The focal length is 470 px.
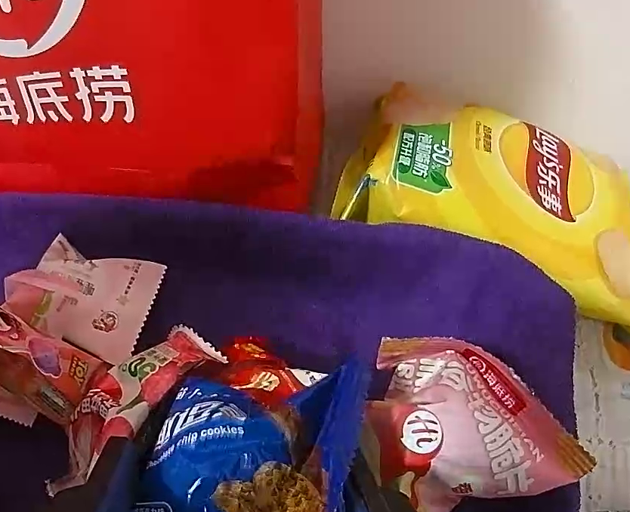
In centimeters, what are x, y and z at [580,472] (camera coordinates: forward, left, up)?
(11.0, -8.1, -5.8)

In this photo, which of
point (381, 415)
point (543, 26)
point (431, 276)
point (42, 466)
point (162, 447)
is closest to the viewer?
point (162, 447)

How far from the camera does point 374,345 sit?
0.190 m

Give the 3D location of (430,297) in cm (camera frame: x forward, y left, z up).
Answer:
(19.1, -4.9, -1.6)

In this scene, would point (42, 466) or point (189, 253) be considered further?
point (189, 253)

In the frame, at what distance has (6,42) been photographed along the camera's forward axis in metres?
0.148

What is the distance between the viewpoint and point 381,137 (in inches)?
8.98

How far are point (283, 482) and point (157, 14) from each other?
15.0 cm

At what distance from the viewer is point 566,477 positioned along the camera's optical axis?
0.361ft

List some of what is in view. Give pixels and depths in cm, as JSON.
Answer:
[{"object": "red bag", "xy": [88, 6], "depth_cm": 13.8}, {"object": "purple cloth", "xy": [299, 270], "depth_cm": 20.2}, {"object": "yellow chips bag", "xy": [511, 195], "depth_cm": 21.4}, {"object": "blue chocolate-chip cookie packet", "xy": [223, 459], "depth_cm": 9.2}]

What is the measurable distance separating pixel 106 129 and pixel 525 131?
21.7 centimetres

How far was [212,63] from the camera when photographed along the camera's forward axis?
0.506ft

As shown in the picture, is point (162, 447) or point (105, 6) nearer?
point (162, 447)

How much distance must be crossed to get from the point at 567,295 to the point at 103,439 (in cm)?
18.5

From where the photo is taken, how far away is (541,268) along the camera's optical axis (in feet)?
0.665

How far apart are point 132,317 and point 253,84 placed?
4.30 inches

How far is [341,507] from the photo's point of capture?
0.085 metres

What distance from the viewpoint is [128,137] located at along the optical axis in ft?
0.604
